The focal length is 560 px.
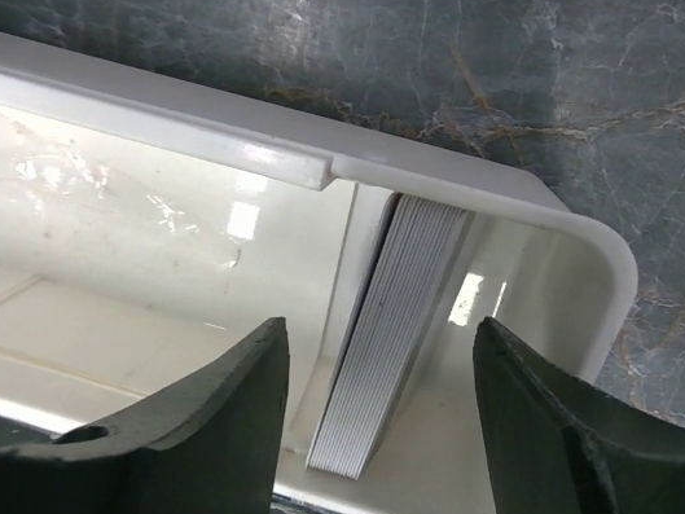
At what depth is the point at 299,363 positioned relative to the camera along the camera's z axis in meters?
0.20

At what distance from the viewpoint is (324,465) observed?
155 millimetres

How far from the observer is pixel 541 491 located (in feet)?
0.27

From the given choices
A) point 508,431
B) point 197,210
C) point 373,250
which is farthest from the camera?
point 197,210

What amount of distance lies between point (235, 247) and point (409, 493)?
9.6cm

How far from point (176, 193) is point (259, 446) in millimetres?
103

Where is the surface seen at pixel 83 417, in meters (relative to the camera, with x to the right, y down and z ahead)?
(-0.071, 0.044, 0.159)

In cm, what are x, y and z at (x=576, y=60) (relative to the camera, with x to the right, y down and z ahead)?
(6.6, -5.5, 15.2)

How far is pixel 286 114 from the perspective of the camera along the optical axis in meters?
0.16

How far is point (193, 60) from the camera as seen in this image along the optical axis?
0.579 feet

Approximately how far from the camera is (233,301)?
0.20 meters

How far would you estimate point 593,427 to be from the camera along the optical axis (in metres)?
0.07

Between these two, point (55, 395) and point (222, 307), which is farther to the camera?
point (222, 307)

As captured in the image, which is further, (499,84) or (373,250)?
(499,84)

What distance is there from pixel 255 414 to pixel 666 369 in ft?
0.48

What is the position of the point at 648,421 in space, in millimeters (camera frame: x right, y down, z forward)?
(45, 24, 78)

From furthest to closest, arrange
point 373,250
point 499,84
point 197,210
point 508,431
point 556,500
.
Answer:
point 197,210 > point 499,84 > point 373,250 > point 508,431 > point 556,500

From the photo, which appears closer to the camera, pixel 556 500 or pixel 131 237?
pixel 556 500

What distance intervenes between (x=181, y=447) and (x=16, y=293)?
0.518ft

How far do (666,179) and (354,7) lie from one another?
0.10 meters

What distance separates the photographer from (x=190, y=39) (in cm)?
17.4

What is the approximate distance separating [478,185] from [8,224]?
0.17 m

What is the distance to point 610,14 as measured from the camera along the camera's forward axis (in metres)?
0.15
